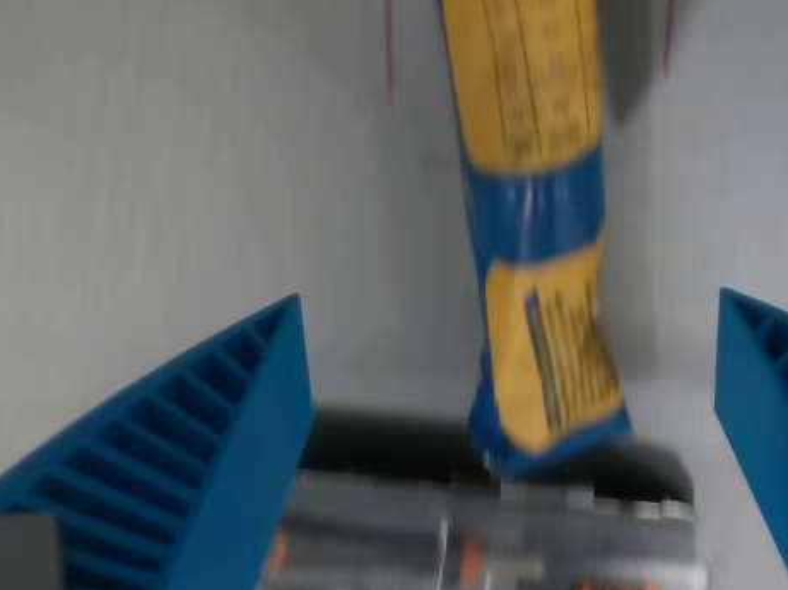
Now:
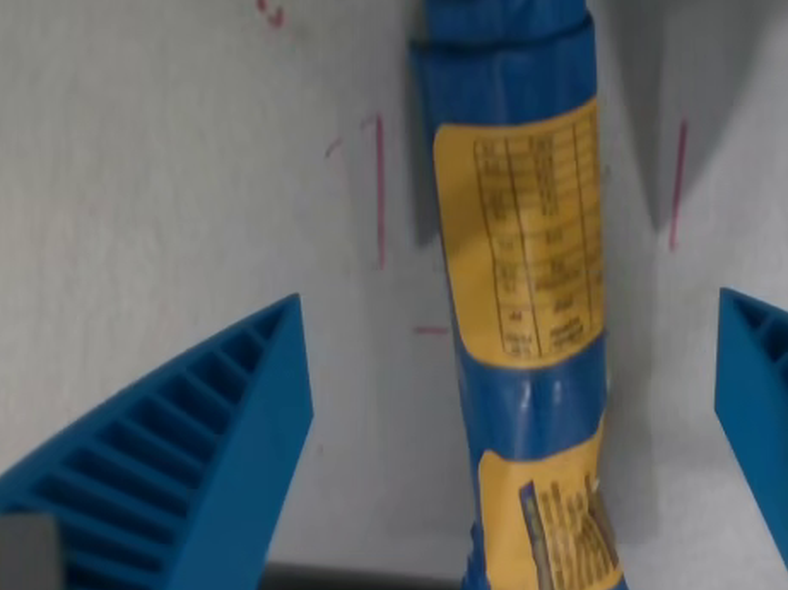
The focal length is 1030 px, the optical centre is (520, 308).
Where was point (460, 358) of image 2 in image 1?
[466, 169]
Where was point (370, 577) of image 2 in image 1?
[384, 416]
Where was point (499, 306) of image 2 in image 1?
[502, 105]
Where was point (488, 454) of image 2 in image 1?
[494, 263]
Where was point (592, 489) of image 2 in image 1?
[592, 307]
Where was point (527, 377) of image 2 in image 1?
[529, 179]
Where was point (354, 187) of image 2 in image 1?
[364, 16]
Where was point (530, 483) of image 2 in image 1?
[534, 291]
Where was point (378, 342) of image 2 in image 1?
[389, 176]
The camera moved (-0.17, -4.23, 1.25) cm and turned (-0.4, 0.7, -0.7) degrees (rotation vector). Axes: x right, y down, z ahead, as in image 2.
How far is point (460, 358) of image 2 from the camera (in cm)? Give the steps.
Match in image 1: (466, 169)
Lens distortion: small
With the camera's turn undone = (466, 169) rotated by (0.4, -0.7, 0.7) degrees = (455, 161)
Disparity in y = 161 - 358 = -197 px
Pixels from centre = 161 - 308 = -147 px
Depth = (focal length * move down - pixels from centre * move ahead) / disparity = (1030 * (-4.23) - (-147) * 1.25) / (-197) = (-4356.9 - (-183.75)) / (-197) = -4173.15 / (-197) = 21.2 cm
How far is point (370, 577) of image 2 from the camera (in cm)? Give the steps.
Match in image 1: (384, 416)
Lens distortion: small
With the camera's turn undone = (384, 416) rotated by (0.4, -0.7, 0.7) degrees = (370, 407)
Disparity in y = 407 - 577 = -170 px
Pixels from centre = 407 - 308 = 99 px
Depth = (focal length * move down - pixels from centre * move ahead) / disparity = (1030 * (-4.23) - 99 * 1.25) / (-170) = (-4356.9 - 123.75) / (-170) = -4480.65 / (-170) = 26.4 cm
